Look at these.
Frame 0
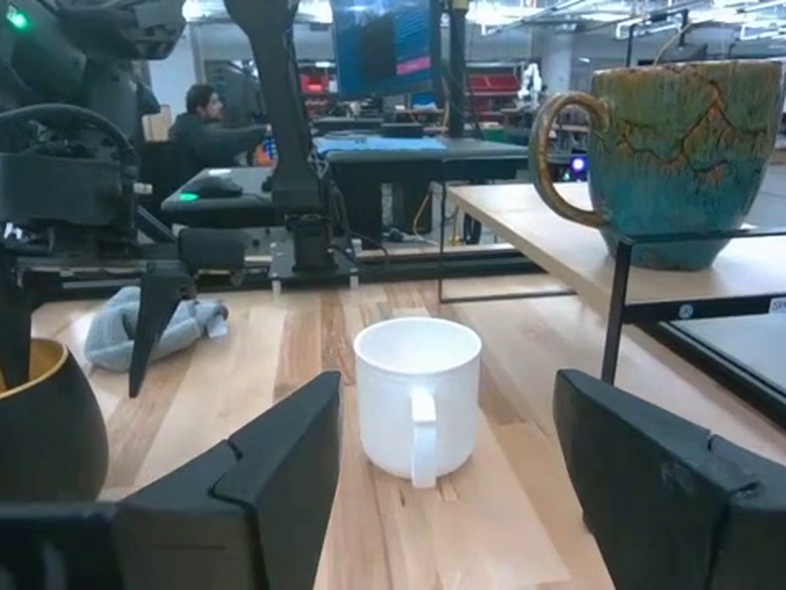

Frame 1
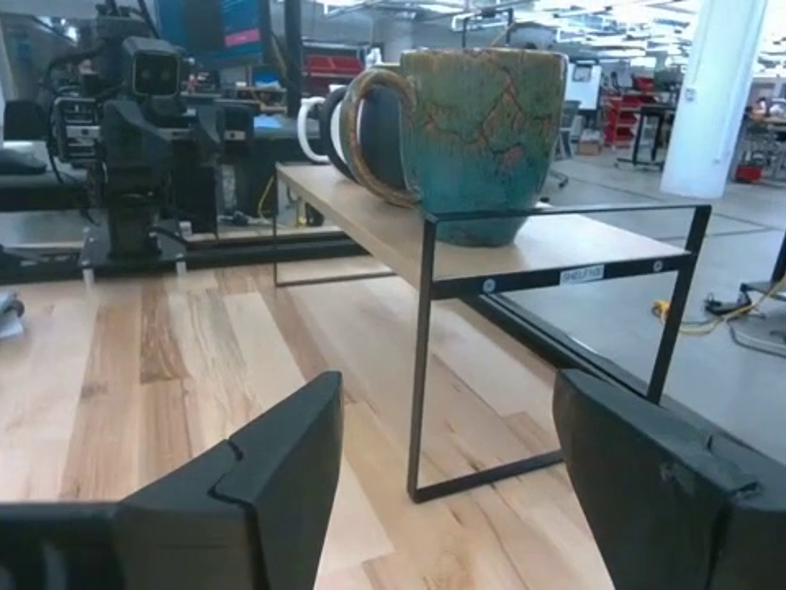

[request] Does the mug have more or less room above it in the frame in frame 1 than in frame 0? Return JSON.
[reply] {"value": "less"}
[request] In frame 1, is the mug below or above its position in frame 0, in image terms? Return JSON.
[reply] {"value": "above"}
